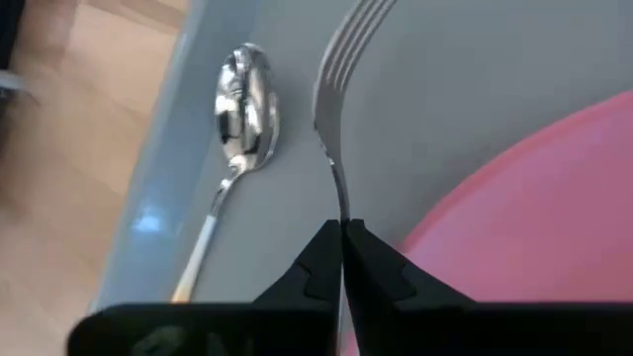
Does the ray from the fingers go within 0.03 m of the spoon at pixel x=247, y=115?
No
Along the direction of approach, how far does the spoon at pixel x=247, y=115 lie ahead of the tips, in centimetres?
4.0 cm
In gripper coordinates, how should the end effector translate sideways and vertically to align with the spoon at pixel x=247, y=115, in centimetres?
3.9 cm left / 3.3 cm up
